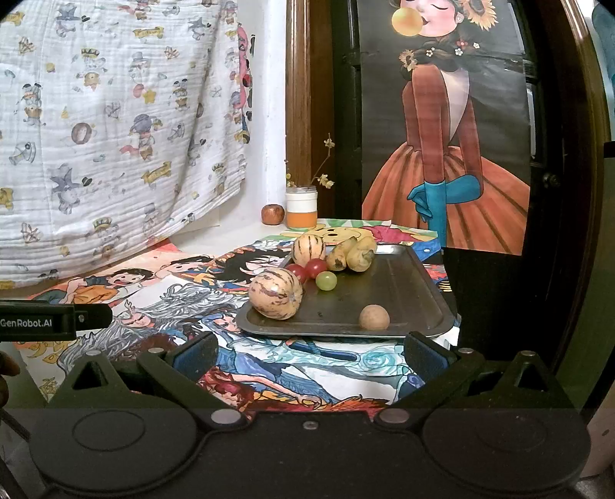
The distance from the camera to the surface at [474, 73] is 67.7 centimeters.
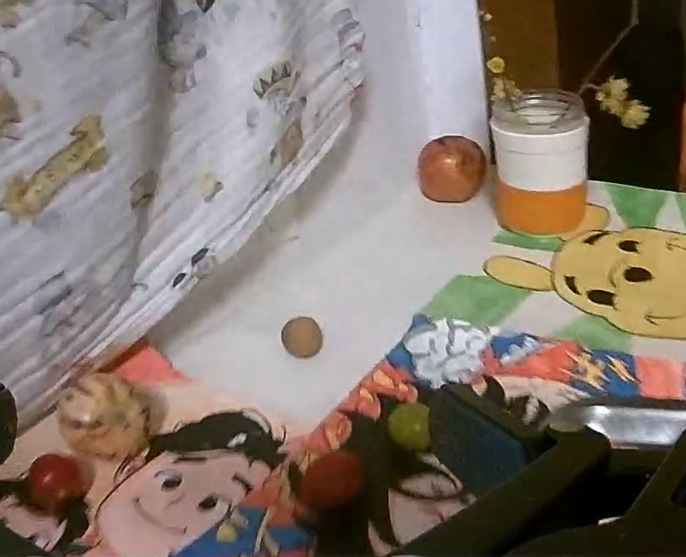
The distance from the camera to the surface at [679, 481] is 7.2 centimeters.
